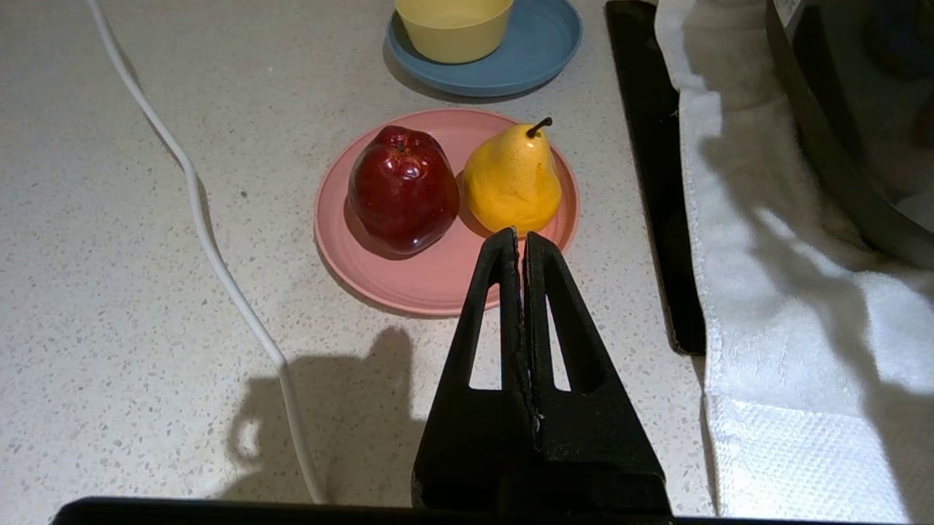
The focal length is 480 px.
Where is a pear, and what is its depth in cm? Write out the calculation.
Position in the image: (511, 177)
Edge pixels: (464, 186), (556, 174)
Span in pixels = sqrt((556 - 464)**2 + (186 - 174)**2) = 93 px
True span ~ 6.7 cm
Depth = focal length * true span / span in pixels = 480 * 6.7 / 93 = 34.6 cm
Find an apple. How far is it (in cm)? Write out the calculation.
Position in the image: (403, 197)
Edge pixels: (372, 142), (437, 239)
Span in pixels = sqrt((437 - 372)**2 + (239 - 142)**2) = 117 px
True span ~ 8.0 cm
Depth = focal length * true span / span in pixels = 480 * 8.0 / 117 = 32.8 cm
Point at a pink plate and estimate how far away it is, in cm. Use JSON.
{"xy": [419, 283], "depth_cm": 35.3}
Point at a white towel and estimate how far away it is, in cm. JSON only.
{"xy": [819, 310], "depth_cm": 32.9}
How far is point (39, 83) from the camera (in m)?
0.49
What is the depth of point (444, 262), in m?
0.36
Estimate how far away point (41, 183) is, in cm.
41.5
